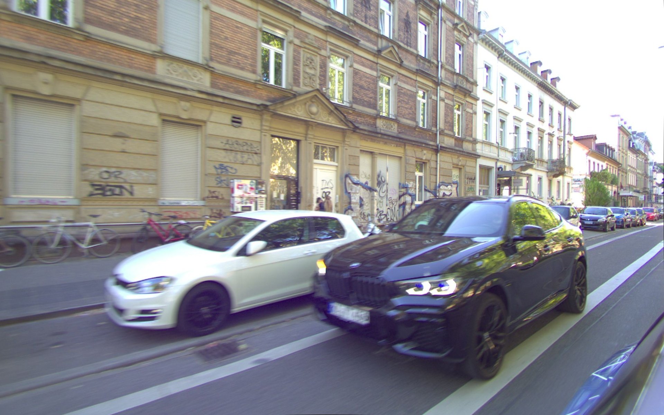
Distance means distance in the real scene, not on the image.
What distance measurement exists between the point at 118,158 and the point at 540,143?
33.4 meters

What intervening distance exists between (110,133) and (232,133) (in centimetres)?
344

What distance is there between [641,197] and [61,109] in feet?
321

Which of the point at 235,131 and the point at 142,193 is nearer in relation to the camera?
the point at 142,193

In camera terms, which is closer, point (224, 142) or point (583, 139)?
point (224, 142)

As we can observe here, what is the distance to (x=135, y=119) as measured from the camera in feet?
30.4

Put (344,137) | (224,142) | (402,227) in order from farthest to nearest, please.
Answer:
(344,137) > (224,142) > (402,227)

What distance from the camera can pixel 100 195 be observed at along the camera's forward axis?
8762 mm

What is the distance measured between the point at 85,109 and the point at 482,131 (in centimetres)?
2196

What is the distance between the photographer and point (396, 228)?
4.85 meters

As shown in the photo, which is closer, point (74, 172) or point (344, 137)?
point (74, 172)

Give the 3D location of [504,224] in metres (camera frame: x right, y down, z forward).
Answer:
(2.04, 0.23, 3.97)

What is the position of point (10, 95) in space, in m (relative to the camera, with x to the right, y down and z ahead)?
(-7.14, -2.35, 7.74)

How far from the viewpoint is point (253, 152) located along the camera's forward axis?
38.3 ft

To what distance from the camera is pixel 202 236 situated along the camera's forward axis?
17.3 ft

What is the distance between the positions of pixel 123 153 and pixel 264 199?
4.25m

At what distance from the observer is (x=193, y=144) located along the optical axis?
10635 mm

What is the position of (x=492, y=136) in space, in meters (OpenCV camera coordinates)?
(11.49, -4.52, 23.92)

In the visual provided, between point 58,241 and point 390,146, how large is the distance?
13.3 meters

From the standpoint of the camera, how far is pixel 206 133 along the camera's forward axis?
1063 cm

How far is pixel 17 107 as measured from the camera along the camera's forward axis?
7.94m

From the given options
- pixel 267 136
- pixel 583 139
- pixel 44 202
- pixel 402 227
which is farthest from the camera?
pixel 583 139

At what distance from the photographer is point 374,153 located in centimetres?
1611
